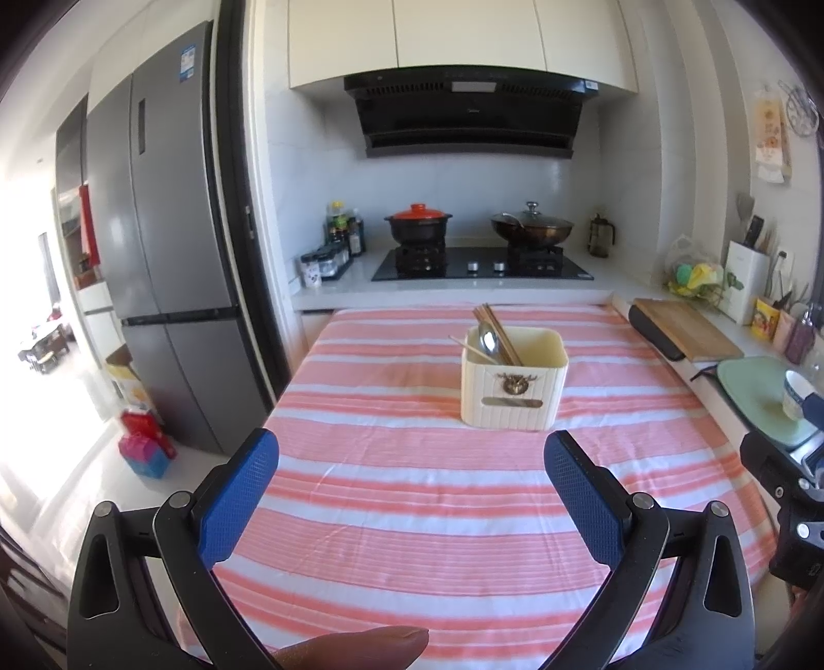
1. Does the red-lidded black pot near (418, 224) stretch wider than 90 mm? Write 1 for yes and 0 for no.
1
2. How far off is the striped cloth near (393, 513) from whoever took this picture? I need it in millimeters.
372 mm
3. Distance between the fridge near (190, 368) and the red-lidded black pot near (418, 224) please
I need it in millimeters.
1072 mm
